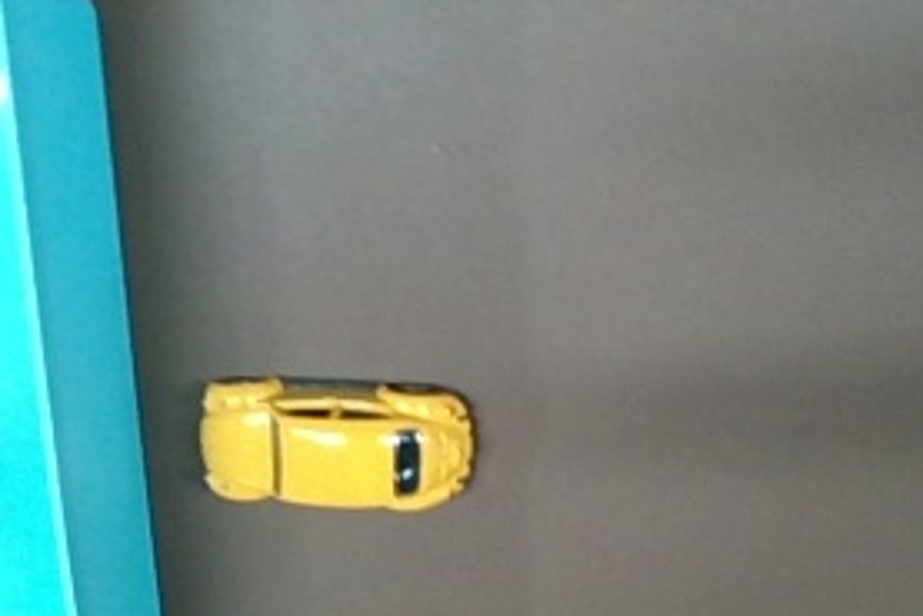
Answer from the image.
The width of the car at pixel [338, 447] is 47 mm.
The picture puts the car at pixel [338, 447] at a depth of 488 mm.
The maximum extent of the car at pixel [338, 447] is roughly 106 mm.
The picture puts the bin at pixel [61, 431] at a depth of 449 mm.
